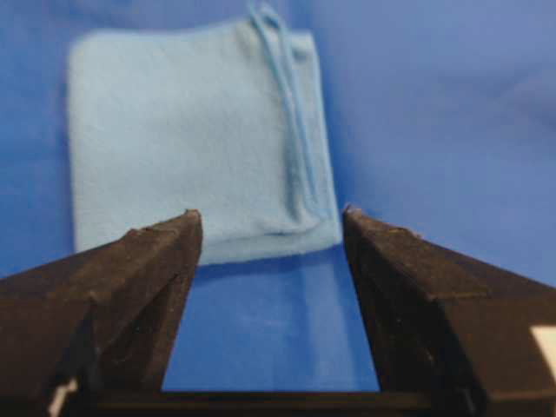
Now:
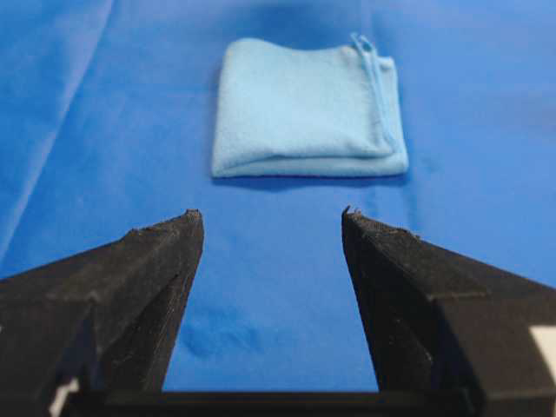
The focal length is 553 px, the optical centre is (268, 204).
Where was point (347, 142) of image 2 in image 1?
[257, 222]
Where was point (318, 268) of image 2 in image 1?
out of view
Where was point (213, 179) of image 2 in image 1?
hidden
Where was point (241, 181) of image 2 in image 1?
hidden
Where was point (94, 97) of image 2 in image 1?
out of view
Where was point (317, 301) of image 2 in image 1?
out of view
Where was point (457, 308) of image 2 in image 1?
on the gripper
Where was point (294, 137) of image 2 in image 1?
hidden
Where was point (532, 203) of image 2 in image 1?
hidden
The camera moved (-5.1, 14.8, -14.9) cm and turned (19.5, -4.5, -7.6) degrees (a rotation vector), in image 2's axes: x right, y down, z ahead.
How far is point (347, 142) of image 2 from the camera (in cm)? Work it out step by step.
Same point in image 1: (257, 222)
Lens distortion: small
Corrected for the turn = (257, 222) rotated by (-19.5, 4.5, 7.6) degrees = (286, 421)
Disparity in y = 421 - 142 = 279 px
Pixels from centre = 421 - 204 = 217 px
Depth = (focal length * move down - pixels from centre * move ahead) / disparity = (553 * 14.8 - 217 * (-14.9)) / 279 = (8184.4 - (-3233.3)) / 279 = 11417.7 / 279 = 40.9 cm
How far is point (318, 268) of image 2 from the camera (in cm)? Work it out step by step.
Same point in image 1: out of view, so can't triangulate
Depth by eye: about 35.7 cm
